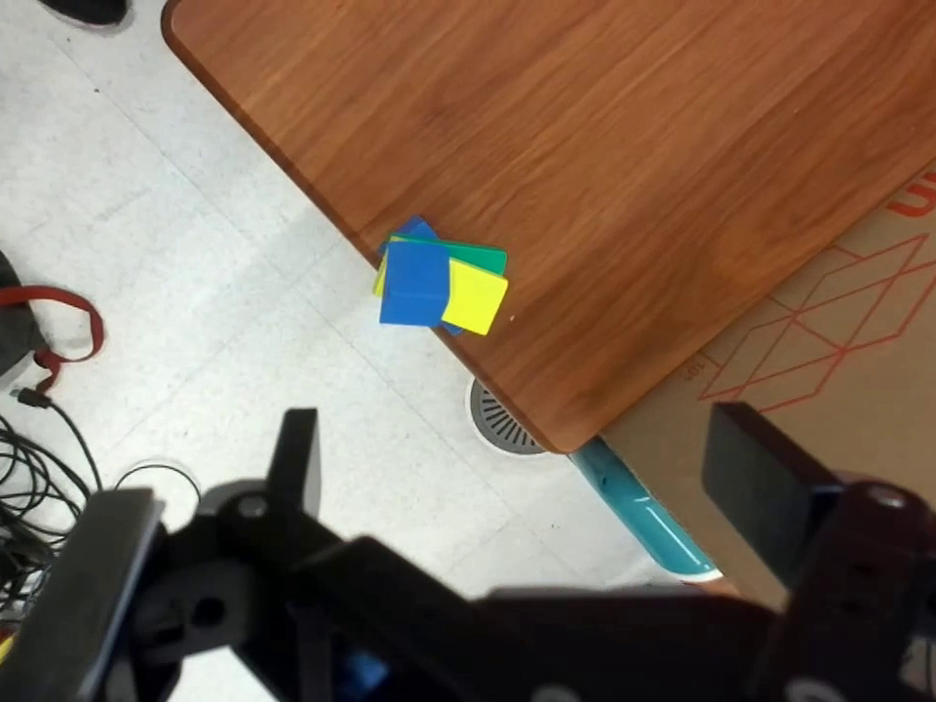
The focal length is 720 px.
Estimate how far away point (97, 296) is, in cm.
115.5
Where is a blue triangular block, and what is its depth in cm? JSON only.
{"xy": [415, 282], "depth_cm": 33.1}
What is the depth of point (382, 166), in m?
0.391
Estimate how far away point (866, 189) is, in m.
0.404
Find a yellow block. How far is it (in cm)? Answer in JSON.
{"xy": [477, 296], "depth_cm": 33.9}
